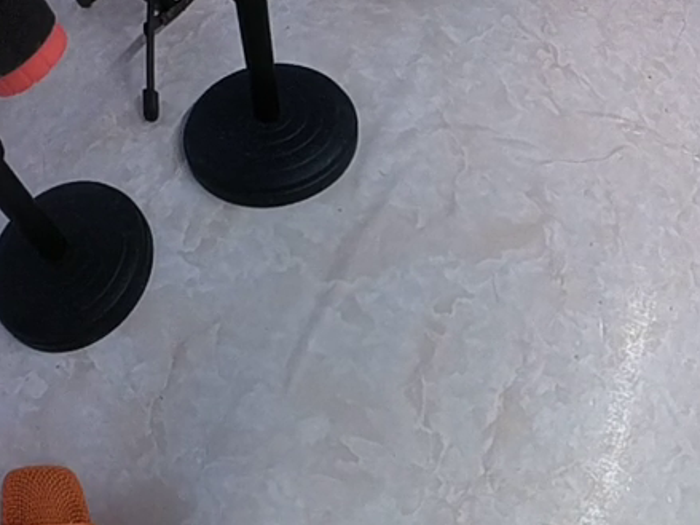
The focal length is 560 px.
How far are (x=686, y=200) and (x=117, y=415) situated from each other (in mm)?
387

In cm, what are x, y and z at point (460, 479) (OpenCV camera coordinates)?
(5.5, 10.8, 26.4)

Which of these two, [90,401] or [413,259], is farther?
[413,259]

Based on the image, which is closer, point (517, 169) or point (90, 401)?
point (90, 401)

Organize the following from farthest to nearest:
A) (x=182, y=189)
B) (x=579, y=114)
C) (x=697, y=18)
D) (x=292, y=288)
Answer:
(x=697, y=18) → (x=579, y=114) → (x=182, y=189) → (x=292, y=288)

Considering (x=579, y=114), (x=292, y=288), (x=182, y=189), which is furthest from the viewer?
(x=579, y=114)

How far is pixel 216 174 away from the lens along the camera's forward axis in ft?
1.088

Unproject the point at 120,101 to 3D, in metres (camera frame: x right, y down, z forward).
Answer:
(-0.167, -0.119, 0.378)

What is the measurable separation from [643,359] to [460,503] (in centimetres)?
13.6

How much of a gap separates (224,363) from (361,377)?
73 mm

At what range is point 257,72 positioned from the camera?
304mm

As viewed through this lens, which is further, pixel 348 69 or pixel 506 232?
pixel 348 69

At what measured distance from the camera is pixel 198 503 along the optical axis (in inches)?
10.10

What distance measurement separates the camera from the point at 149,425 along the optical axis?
27.4 cm

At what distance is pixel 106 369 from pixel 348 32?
29.6cm

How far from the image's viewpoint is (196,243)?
0.324 meters

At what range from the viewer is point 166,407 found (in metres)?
0.279

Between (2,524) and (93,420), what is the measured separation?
7.9 centimetres

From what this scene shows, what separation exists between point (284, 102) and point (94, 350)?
0.622 ft

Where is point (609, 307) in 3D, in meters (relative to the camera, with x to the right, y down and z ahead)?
(0.153, 0.025, 0.308)

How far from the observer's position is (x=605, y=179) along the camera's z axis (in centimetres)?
35.0

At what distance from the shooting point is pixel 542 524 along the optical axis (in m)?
0.252

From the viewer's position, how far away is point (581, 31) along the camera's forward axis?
423mm
